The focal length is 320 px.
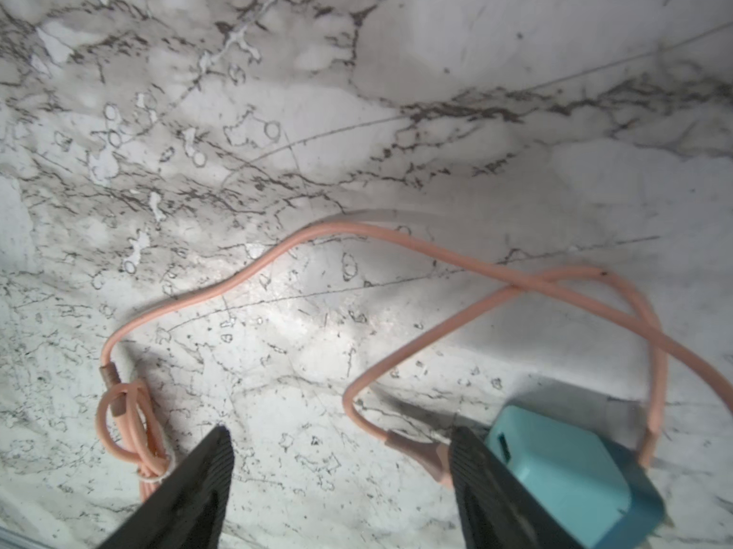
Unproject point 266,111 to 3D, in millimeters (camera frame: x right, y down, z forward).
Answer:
(-33, -50, 101)

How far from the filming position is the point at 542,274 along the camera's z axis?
111 millimetres

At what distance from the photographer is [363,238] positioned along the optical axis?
0.113 meters

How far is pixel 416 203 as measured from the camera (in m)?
0.107

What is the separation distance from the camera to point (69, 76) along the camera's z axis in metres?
0.102

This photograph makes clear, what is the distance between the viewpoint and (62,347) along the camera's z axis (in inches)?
5.73

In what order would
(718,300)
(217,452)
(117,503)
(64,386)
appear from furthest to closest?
(117,503)
(64,386)
(718,300)
(217,452)

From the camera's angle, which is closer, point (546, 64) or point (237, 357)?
point (546, 64)

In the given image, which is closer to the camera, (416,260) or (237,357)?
(416,260)

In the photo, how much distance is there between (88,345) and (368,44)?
0.172 metres

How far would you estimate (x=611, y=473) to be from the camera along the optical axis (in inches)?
4.39

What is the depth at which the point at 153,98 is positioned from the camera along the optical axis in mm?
102

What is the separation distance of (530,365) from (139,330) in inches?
6.44

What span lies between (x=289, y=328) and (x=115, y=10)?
4.56 inches

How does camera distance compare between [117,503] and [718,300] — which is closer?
[718,300]

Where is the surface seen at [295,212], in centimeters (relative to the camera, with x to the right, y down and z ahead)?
(-2.6, -2.1, 11.2)

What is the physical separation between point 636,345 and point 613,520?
5.3cm

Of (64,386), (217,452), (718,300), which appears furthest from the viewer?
(64,386)

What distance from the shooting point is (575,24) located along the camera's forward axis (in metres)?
0.087

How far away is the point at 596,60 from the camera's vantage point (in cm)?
9.0

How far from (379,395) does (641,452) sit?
0.101 m

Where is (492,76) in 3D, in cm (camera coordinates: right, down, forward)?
(3.6, -5.3, 9.3)

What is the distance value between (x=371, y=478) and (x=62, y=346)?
16.1 cm
